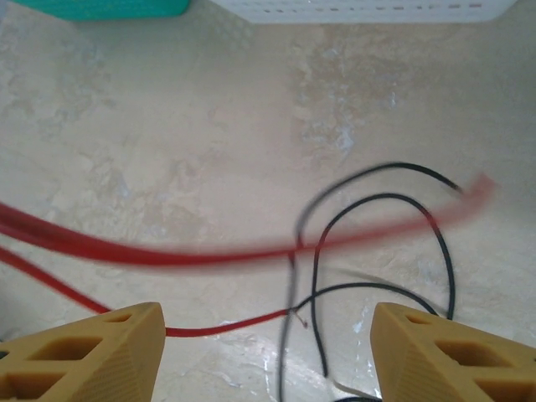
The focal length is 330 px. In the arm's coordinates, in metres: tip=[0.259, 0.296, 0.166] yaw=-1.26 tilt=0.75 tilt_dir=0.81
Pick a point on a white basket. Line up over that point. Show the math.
White basket: at (336, 16)
Going straight down, the gripper lands at: (358, 282)
Offset right in the image ≈ -0.003 m
Offset up in the image ≈ 0.188 m
Image right, in the arm's axes = (cos(yaw), sin(yaw)) = (cos(-1.26), sin(-1.26)) = (0.306, -0.952)
Image up, in the arm's axes = (-sin(yaw), cos(yaw)) = (0.952, 0.306)
Move = offset right × image right + offset up × image up = -0.003 × (0.306, -0.952) + 0.188 × (0.952, 0.306) = (0.178, 0.060) m
New position = tip + move = (0.259, 0.296) + (0.178, 0.060) = (0.437, 0.356) m
Length of the move = √(0.178² + 0.060²) = 0.188 m
Lined up to begin with (within 0.02 m)? 0.188 ≥ 0.02, so no
